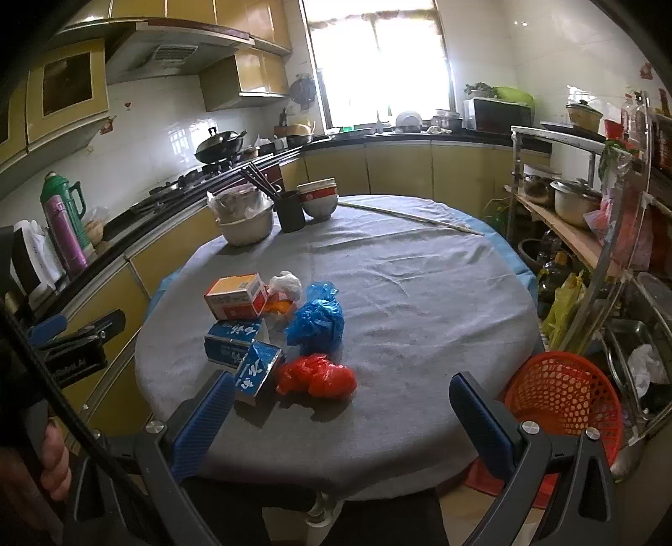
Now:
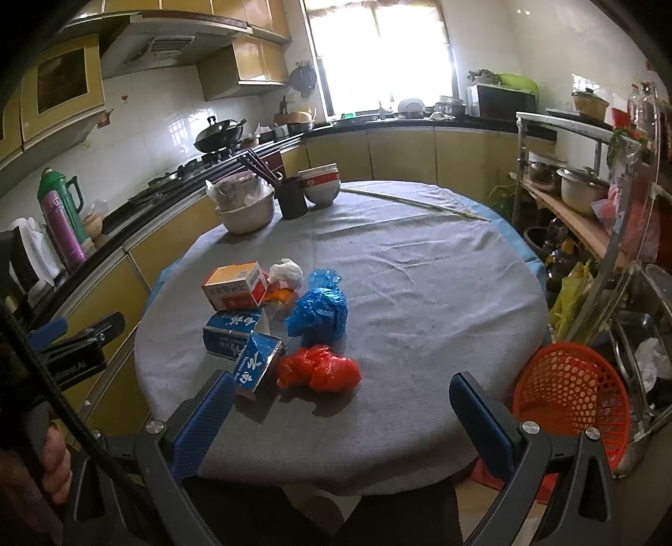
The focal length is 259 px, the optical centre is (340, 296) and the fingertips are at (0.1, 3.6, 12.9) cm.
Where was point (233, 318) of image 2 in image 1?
[234, 328]
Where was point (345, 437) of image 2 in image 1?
[342, 441]
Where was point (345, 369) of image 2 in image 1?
[341, 377]
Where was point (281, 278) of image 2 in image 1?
[280, 289]
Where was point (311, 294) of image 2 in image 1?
[309, 305]
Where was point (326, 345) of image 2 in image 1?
[324, 353]
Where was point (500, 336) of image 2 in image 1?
[491, 345]
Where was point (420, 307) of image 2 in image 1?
[413, 318]
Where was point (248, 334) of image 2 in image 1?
[248, 343]
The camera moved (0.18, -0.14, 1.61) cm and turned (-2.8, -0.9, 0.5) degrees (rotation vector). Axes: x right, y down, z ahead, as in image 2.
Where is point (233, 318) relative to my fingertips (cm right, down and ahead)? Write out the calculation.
In image 1: (234, 328)
Lens distortion: small
Corrected for the turn = (234, 328) rotated by (2.8, 0.9, -0.5) degrees = (239, 316)
Disparity in x = 239 - 233 = 6 px, too small to triangulate
Depth: about 33.9 cm
Right of the camera: about -14.8 cm
Down from the camera: about 3.2 cm
Offset = (right, down, depth) - fingertips = (-14.8, 3.2, 33.9) - (0.1, 3.6, 12.9) = (-14.9, -0.4, 21.0) cm
Would the fingertips close on that exact spot? no
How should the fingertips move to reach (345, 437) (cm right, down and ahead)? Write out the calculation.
In image 1: (342, 441)
Lens distortion: too large to triangulate
Depth: about 23.0 cm
Right of the camera: about 0.5 cm
Down from the camera: about 14.1 cm
Offset = (right, down, depth) - fingertips = (0.5, 14.1, 23.0) - (0.1, 3.6, 12.9) = (0.4, 10.5, 10.1) cm
Would the fingertips close on that exact spot? no
